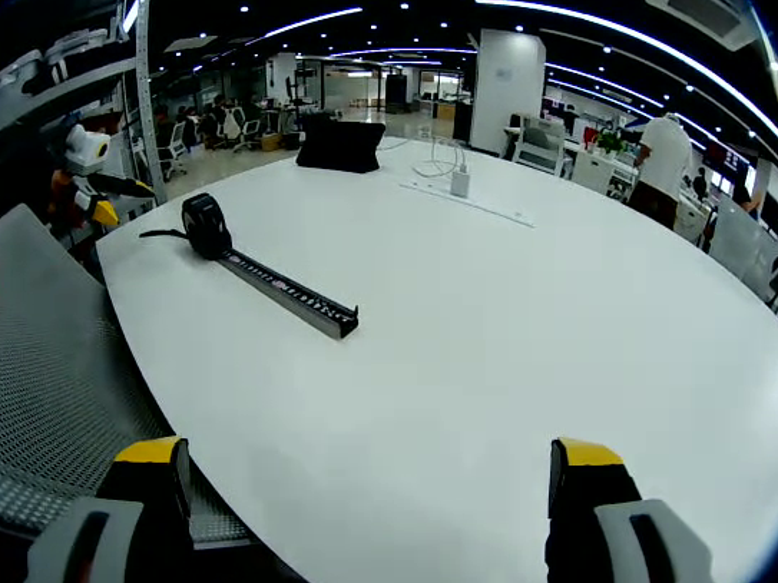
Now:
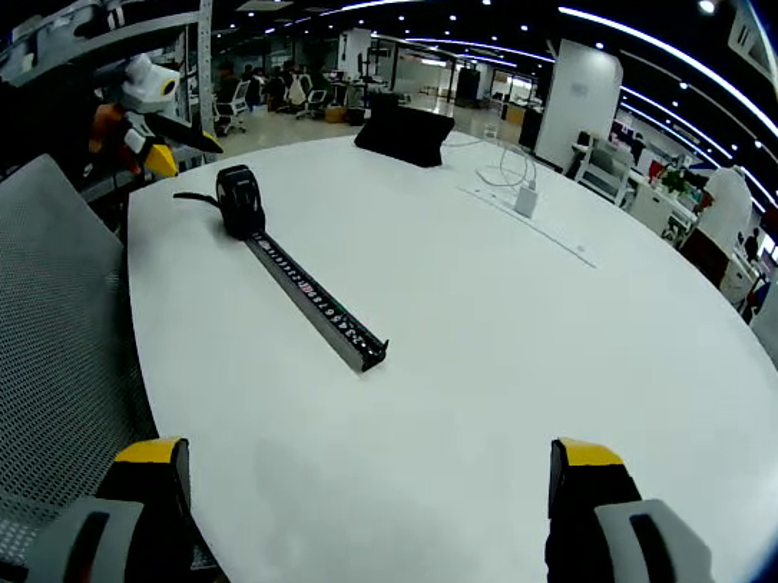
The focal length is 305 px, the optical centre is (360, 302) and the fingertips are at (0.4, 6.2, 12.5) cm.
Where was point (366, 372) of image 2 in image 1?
[344, 338]
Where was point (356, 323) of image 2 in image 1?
[327, 301]
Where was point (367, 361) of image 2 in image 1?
[344, 328]
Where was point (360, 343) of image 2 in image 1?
[334, 315]
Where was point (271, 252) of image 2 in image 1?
[242, 263]
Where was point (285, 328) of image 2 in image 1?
[264, 319]
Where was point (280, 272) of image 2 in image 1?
[253, 278]
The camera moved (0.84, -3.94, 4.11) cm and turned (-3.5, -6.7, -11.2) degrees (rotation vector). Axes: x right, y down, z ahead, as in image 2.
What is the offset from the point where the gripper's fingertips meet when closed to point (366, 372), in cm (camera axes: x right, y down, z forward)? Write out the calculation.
Same point in image 1: (344, 338)
Lens distortion: small
Corrected for the turn = (344, 338) rotated by (3.5, 6.7, 11.2) degrees = (375, 319)
Disparity in y = 319 - 372 = -53 px
Pixels from centre = 319 - 302 = 17 px
Depth = (focal length * move down - pixels from centre * move ahead) / disparity = (305 * (-3.94) - 17 * 4.11) / (-53) = (-1201.7 - 69.87) / (-53) = -1271.57 / (-53) = 24.0 cm
Right of the camera = (x - centre x) * depth / focal length = (366 - 360) * 24.0 / 305 = 0.5 cm
Down from the camera = (y - centre y) * depth / focal length = (372 - 302) * 24.0 / 305 = 5.5 cm
From the fingertips = (right, down, depth) - fingertips = (0.5, 5.5, 24.0) - (0.4, 6.2, 12.5) = (0.1, -0.7, 11.5) cm
Between the fingers? no
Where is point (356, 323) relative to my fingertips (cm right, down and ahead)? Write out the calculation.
Same point in image 1: (327, 301)
Lens distortion: small
Corrected for the turn = (327, 301) rotated by (3.5, 6.7, 11.2) degrees = (365, 280)
Disparity in y = 280 - 323 = -43 px
Pixels from centre = 280 - 302 = -22 px
Depth = (focal length * move down - pixels from centre * move ahead) / disparity = (305 * (-3.94) - (-22) * 4.11) / (-43) = (-1201.7 - (-90.42)) / (-43) = -1111.28 / (-43) = 25.8 cm
Right of the camera = (x - centre x) * depth / focal length = (356 - 360) * 25.8 / 305 = -0.3 cm
Down from the camera = (y - centre y) * depth / focal length = (323 - 302) * 25.8 / 305 = 1.8 cm
From the fingertips = (right, down, depth) - fingertips = (-0.3, 1.8, 25.8) - (0.4, 6.2, 12.5) = (-0.7, -4.4, 13.3) cm
Between the fingers? no
